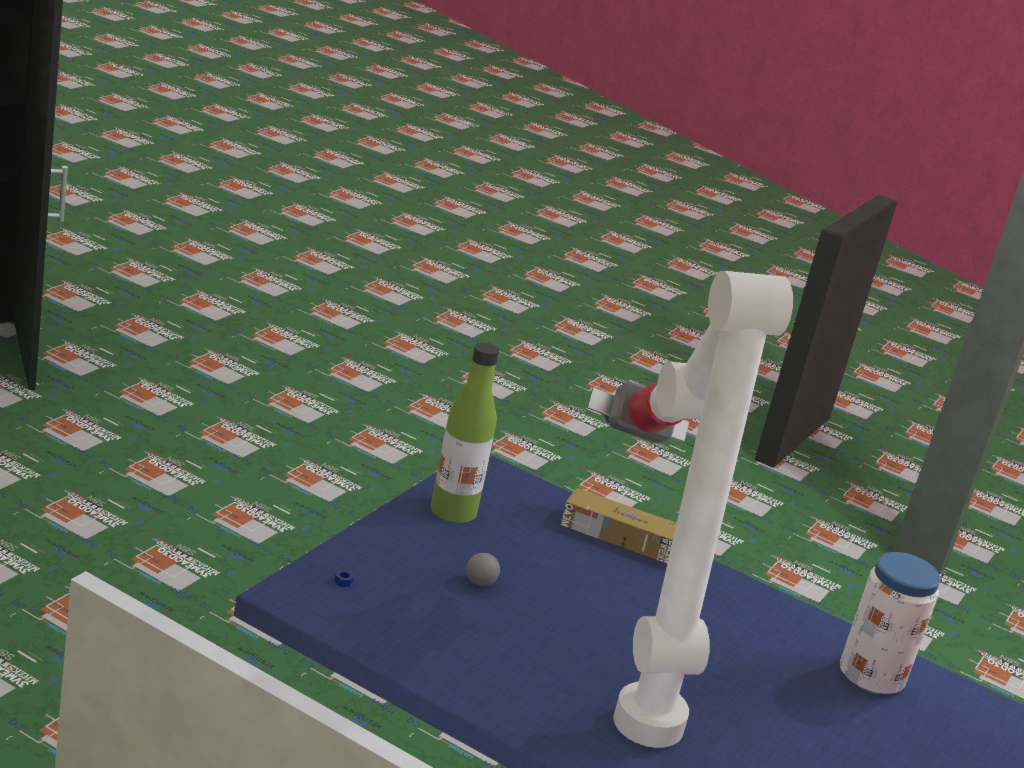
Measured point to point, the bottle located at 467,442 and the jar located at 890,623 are 0.54 m apart.
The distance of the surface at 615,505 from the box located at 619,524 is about 0.04 m.
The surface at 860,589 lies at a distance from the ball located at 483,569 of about 1.61 m.
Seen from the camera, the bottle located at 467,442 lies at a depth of 2.04 m.
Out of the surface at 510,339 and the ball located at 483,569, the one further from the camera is the surface at 510,339.
